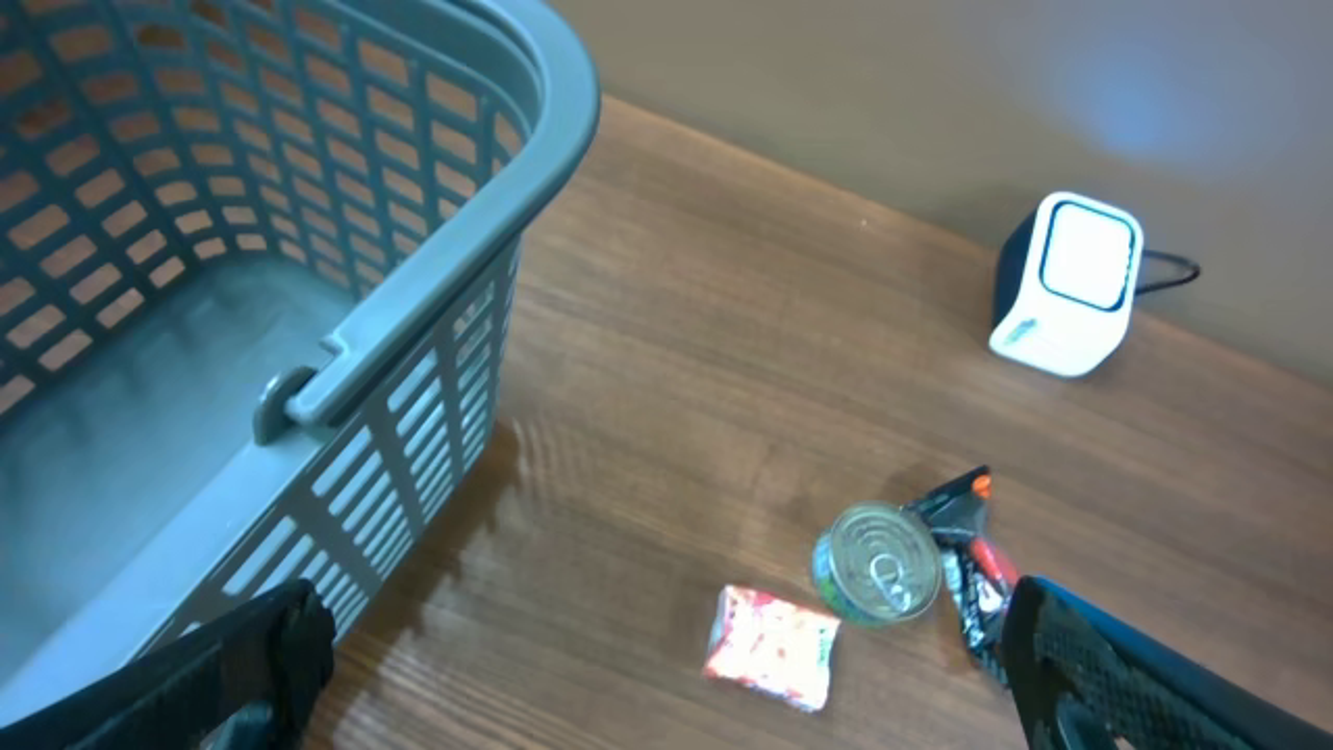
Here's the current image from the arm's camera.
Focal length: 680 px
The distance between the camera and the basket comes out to 372 mm.
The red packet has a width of 69 mm.
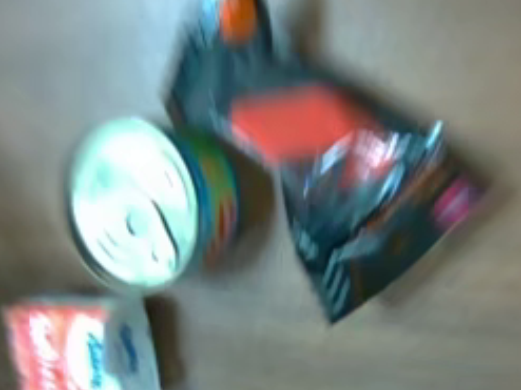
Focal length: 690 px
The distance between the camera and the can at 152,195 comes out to 284 mm.
